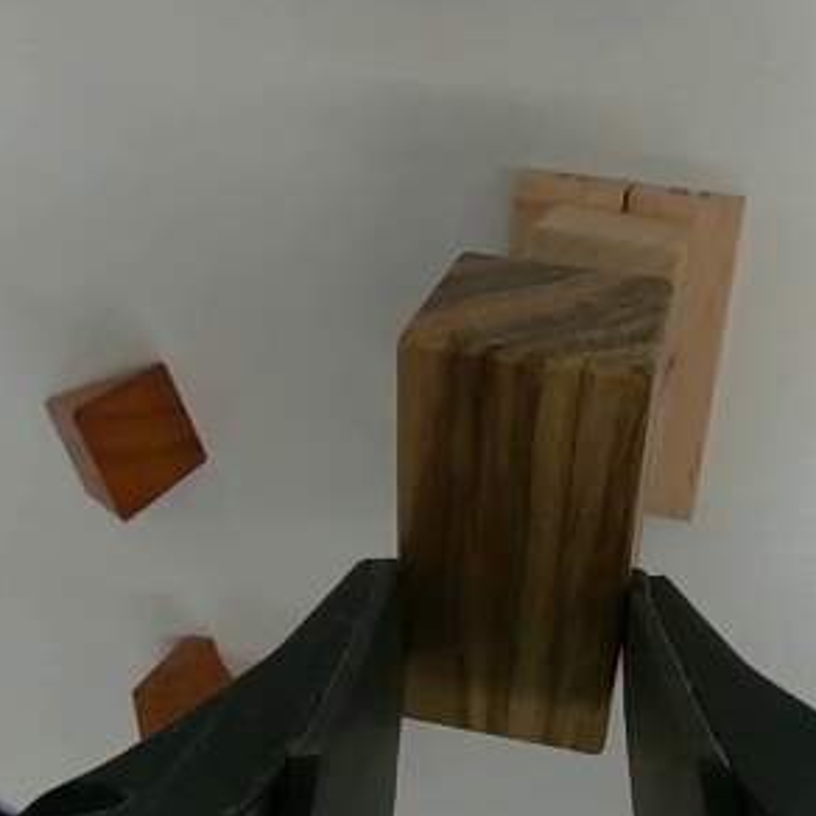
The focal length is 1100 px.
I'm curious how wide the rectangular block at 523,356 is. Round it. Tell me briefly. The real width of the rectangular block at 523,356 is roughly 3 cm.
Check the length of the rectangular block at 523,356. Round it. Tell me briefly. From one end to the other, the rectangular block at 523,356 is roughly 6 cm.
